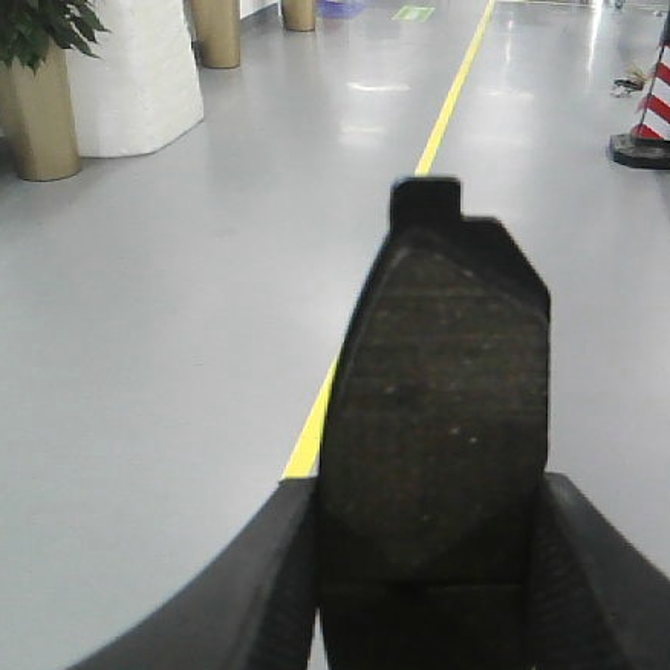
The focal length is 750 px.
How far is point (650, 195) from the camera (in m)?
3.11
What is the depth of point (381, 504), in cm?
12.0
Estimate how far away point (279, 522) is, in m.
0.10
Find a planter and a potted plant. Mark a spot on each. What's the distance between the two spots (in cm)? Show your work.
Planter: at (34, 110), depth ~ 287.4 cm
Potted plant: at (20, 37), depth ~ 270.7 cm
Offset across the image ~ 21.4 cm
Depth offset = 287.4 - 270.7 = 16.7 cm
Total distance = sqrt(offset across the image**2 + depth offset**2) = sqrt(21.4**2 + 16.7**2) = 27.1 cm
